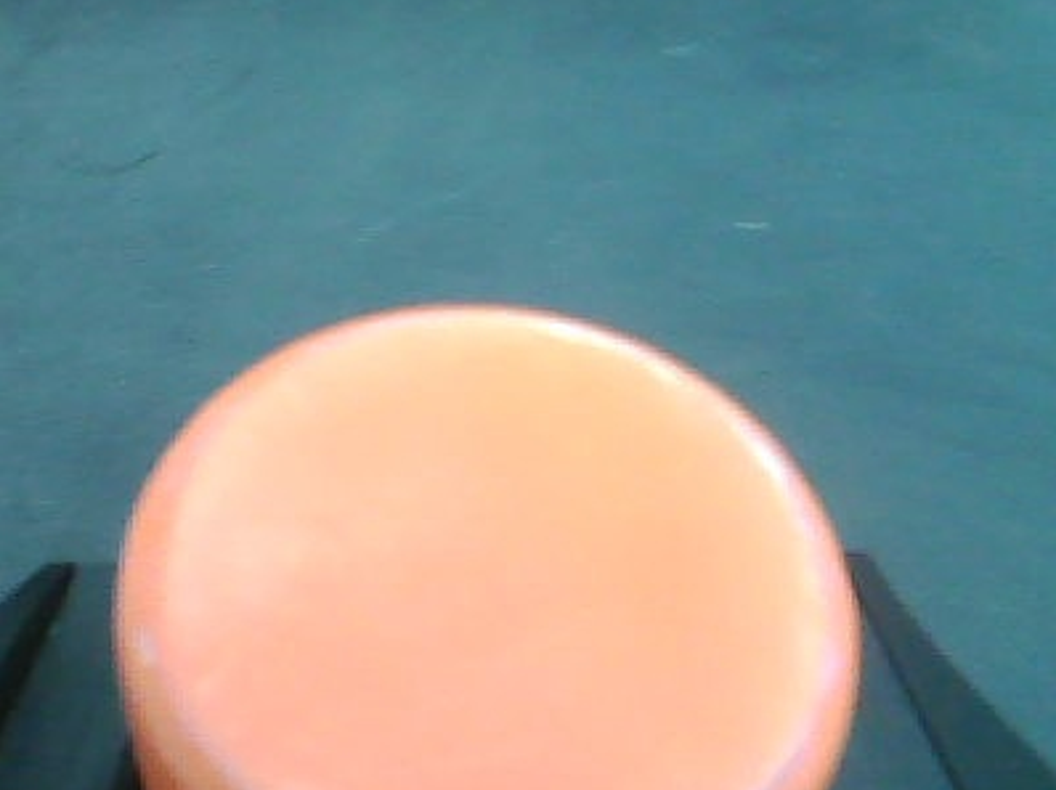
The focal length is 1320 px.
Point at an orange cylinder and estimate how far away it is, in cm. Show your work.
Position in the image: (489, 597)
Opposite edges: (115, 634), (860, 634)
Span in the image = 860 - 115 = 745 px
Real span: about 4.6 cm
Distance = focal length * real span / span in the image = 1320 * 4.6 / 745 = 8.2 cm
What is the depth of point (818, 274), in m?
0.484
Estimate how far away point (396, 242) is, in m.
0.496
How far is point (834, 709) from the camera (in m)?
0.077
